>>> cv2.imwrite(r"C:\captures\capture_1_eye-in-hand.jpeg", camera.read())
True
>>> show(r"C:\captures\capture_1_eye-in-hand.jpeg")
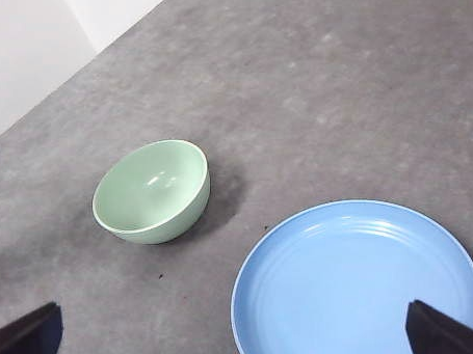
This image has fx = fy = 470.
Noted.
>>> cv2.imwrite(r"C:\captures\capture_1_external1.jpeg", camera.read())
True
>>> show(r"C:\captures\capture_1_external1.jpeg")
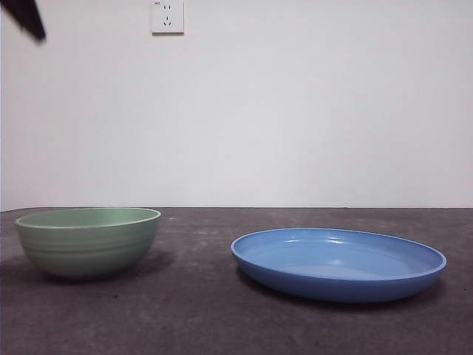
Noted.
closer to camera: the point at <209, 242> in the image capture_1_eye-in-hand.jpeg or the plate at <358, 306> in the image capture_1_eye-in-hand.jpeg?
plate at <358, 306> in the image capture_1_eye-in-hand.jpeg
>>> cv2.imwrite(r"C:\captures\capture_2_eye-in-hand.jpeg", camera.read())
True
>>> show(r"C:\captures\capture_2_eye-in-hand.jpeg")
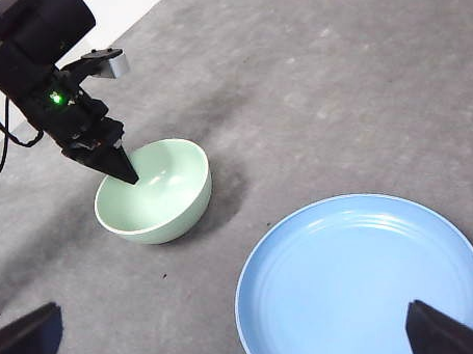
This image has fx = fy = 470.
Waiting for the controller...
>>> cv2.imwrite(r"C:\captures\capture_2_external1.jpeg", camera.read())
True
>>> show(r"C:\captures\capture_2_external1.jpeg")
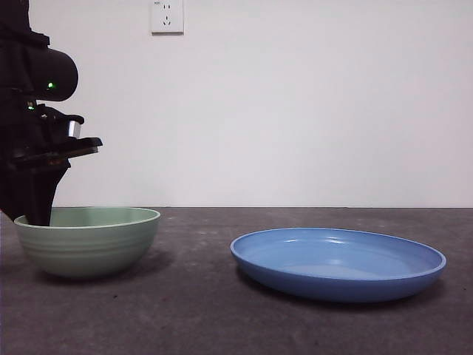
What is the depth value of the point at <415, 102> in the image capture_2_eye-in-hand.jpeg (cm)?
53.4
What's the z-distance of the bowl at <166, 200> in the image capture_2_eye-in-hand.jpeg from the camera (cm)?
56.0
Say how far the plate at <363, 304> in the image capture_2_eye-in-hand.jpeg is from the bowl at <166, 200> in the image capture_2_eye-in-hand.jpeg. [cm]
26.8
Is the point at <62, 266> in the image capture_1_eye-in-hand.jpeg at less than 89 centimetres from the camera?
yep
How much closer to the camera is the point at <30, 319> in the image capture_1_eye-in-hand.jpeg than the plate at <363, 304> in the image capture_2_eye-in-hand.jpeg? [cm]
28.1
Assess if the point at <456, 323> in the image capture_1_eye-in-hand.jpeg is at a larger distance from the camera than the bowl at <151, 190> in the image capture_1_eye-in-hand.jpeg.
nope
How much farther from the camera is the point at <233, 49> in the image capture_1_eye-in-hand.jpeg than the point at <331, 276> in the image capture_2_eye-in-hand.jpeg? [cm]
34.3
